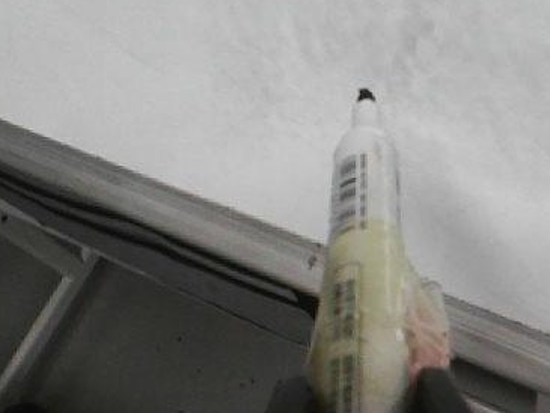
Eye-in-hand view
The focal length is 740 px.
sensor-to-pixel (240, 341) distance (cm): 118.7
camera depth of pixel (430, 220) (cm): 23.9
range to pixel (446, 356) (cm): 13.0
pixel (12, 370) or pixel (466, 127) nearer camera: pixel (466, 127)
distance from camera to pixel (415, 178) (cm): 23.7
